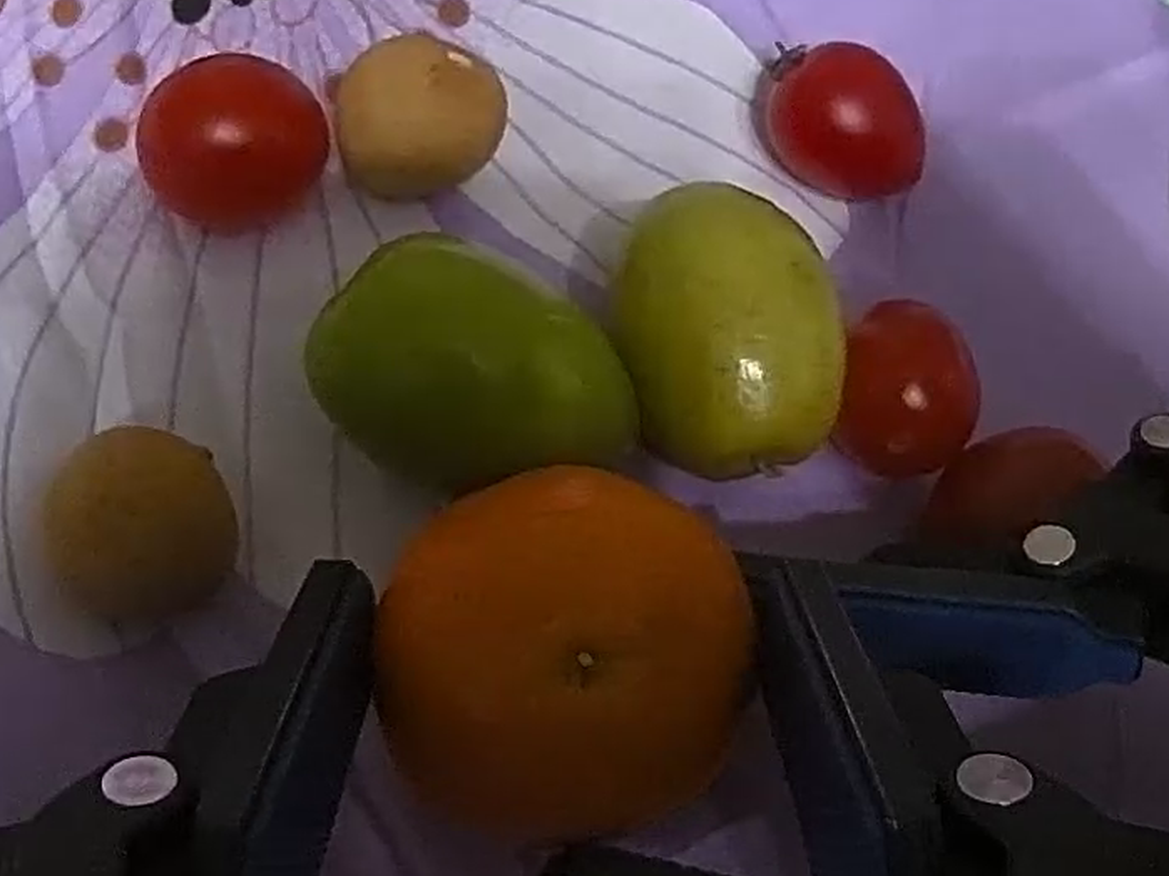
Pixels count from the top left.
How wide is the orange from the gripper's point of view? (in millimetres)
40
